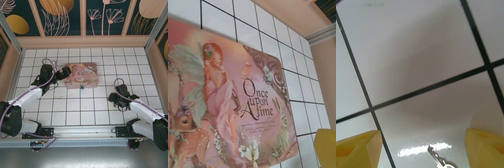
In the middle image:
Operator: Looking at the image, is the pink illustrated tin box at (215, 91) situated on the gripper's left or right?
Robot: Left.
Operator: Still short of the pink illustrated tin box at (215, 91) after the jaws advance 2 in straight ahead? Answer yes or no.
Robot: Yes.
